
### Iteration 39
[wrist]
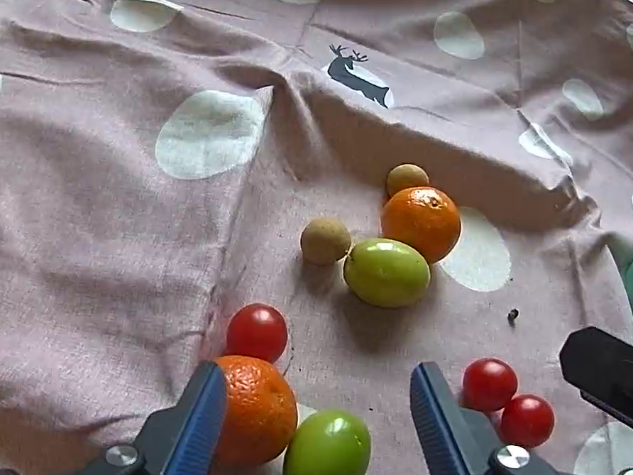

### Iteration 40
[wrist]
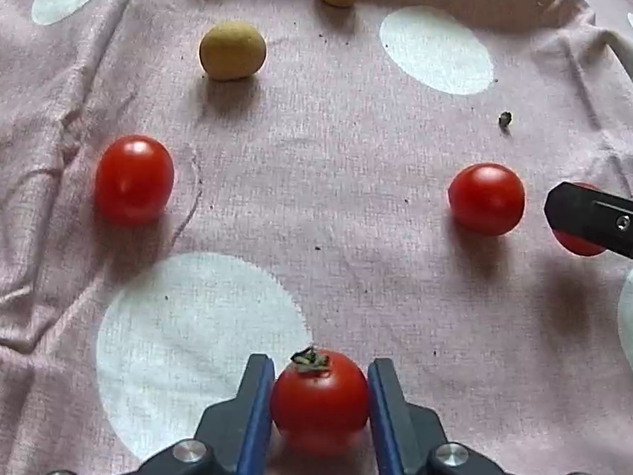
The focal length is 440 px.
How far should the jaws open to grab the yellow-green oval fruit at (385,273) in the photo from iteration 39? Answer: About 45 mm across.
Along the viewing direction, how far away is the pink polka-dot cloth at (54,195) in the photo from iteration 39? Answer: Roughly 200 mm from the viewpoint.
